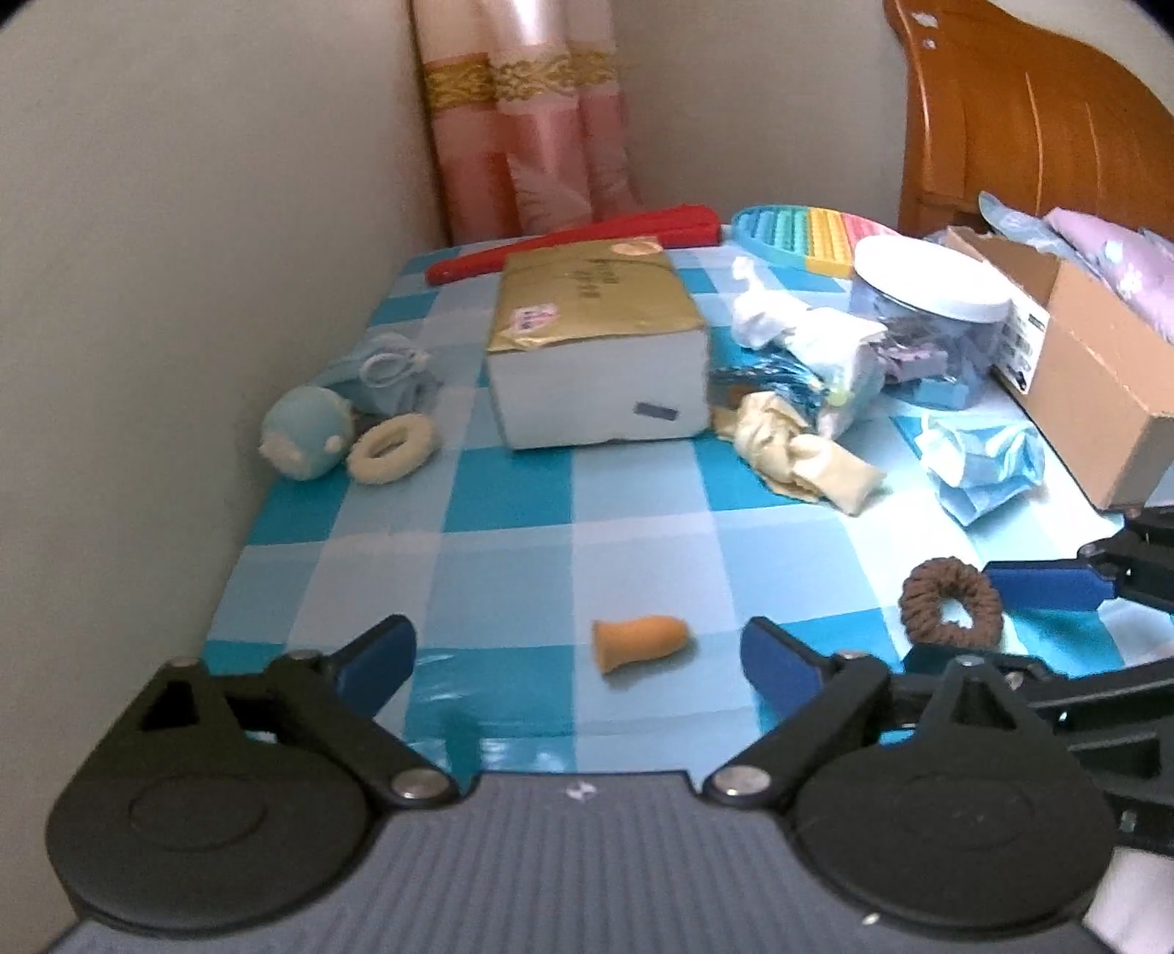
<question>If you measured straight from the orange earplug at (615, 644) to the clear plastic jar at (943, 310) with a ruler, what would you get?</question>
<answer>23.8 cm</answer>
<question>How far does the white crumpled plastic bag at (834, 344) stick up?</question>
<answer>5.6 cm</answer>
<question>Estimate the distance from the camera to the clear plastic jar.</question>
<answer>22.9 cm</answer>
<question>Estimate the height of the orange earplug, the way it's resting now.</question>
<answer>1.7 cm</answer>
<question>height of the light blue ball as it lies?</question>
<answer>4.3 cm</answer>
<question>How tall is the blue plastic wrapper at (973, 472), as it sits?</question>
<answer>4.2 cm</answer>
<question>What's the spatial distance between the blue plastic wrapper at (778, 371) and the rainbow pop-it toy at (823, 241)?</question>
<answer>31.5 cm</answer>
